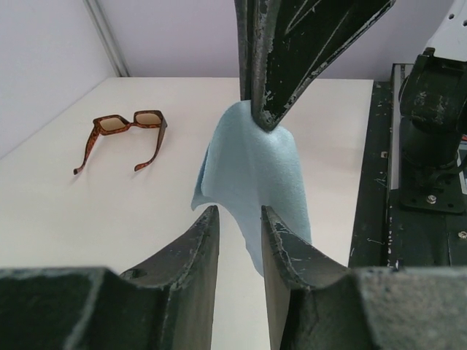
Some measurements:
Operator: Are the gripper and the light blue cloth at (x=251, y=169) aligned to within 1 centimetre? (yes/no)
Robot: No.
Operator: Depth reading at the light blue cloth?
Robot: ~13.7 centimetres.
